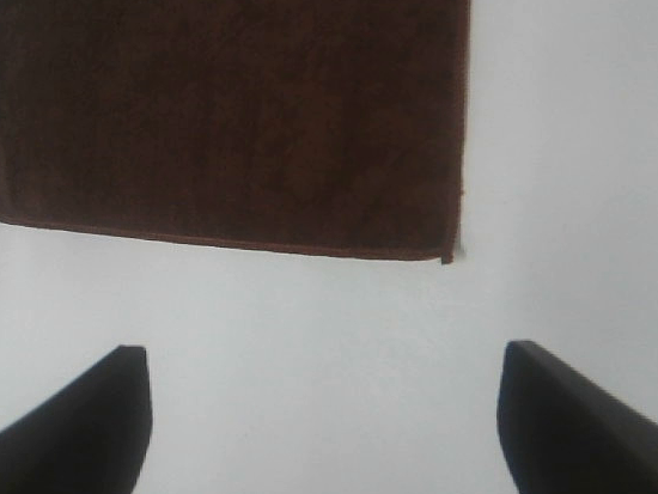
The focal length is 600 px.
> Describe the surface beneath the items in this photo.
It is a plain, pale white or light grey surface.
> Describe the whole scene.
A dark brown cloth with stitched edges lies flat, with one of its corners in view and the rest running out of the top and left of the photo. Two dark gripper fingers show at the bottom left and bottom right, with nothing held between them.
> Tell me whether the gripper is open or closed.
The gripper is open, with a wide gap between its two fingers.
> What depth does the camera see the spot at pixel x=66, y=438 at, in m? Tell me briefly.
Somewhere near 0.084 m.
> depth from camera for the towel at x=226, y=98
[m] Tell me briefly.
Close to 0.327 m.
